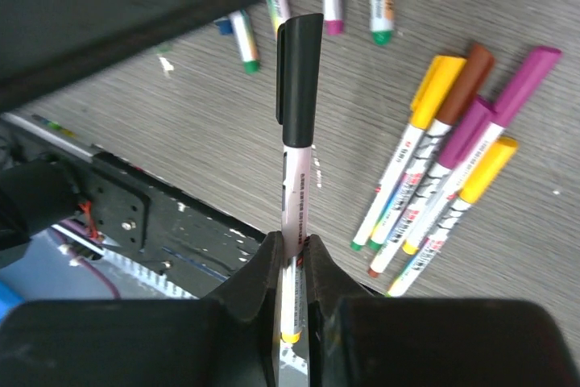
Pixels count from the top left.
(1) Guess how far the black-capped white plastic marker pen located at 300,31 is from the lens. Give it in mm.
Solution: about 103mm
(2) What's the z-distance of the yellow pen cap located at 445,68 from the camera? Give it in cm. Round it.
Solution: about 18cm
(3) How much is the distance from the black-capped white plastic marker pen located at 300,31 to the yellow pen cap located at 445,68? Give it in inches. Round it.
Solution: about 4in
